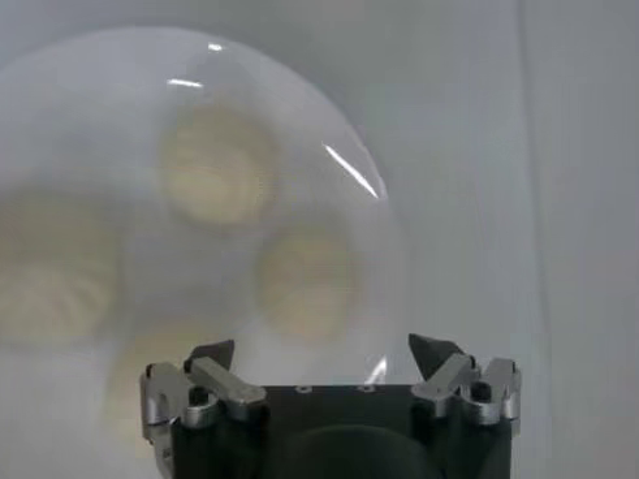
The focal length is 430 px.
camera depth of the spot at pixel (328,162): 13.0 inches
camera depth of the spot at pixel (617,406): 17.8 inches
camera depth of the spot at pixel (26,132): 9.5 inches
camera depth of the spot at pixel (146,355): 10.5 inches
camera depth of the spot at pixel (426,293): 15.0 inches
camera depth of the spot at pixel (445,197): 15.9 inches
